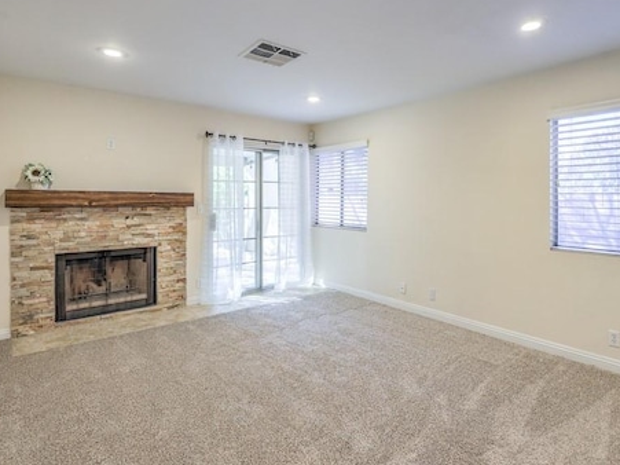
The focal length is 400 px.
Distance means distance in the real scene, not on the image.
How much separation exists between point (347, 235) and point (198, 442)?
3642mm

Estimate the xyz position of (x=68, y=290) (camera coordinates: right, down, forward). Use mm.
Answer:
(-2521, 606, 4381)

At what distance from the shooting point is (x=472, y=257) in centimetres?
395

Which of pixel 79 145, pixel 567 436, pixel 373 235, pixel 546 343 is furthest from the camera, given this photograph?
pixel 373 235

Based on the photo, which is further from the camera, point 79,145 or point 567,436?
point 79,145

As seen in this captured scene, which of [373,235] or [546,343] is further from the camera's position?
[373,235]

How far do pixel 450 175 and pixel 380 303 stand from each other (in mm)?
1850

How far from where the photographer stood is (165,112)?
4790 millimetres

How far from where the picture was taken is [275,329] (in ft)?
13.4

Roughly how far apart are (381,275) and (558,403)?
266 cm

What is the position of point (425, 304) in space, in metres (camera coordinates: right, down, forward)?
(1.33, 0.82, 4.47)

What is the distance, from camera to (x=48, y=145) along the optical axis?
4.13 meters

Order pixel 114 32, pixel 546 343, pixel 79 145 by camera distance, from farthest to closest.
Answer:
pixel 79 145 → pixel 546 343 → pixel 114 32

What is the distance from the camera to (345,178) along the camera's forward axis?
5.54 meters

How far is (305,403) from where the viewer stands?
2618mm

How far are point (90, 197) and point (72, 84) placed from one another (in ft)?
3.81

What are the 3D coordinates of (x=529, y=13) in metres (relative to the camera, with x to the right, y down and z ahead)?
(1.37, -1.37, 2.32)

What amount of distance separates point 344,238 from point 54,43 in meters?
3.79

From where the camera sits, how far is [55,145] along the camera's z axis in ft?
13.7

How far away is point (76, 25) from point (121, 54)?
526mm

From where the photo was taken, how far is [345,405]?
2584 millimetres

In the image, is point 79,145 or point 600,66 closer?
point 600,66

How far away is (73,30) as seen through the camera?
2.83 meters
